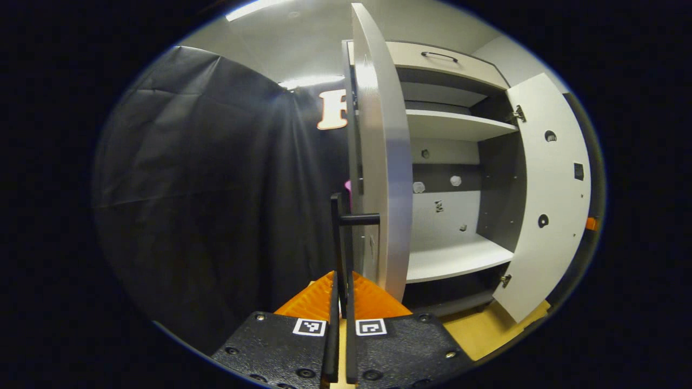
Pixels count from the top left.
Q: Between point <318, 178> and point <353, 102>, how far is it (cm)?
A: 72.4
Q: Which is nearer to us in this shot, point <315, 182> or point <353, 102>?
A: point <353, 102>
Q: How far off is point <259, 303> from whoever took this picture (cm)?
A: 56.7
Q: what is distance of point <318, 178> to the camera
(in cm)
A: 100.4
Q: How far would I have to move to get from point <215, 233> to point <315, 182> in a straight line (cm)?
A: 64.9
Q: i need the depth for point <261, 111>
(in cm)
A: 69.0
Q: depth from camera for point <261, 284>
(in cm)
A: 63.0
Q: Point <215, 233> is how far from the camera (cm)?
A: 44.3
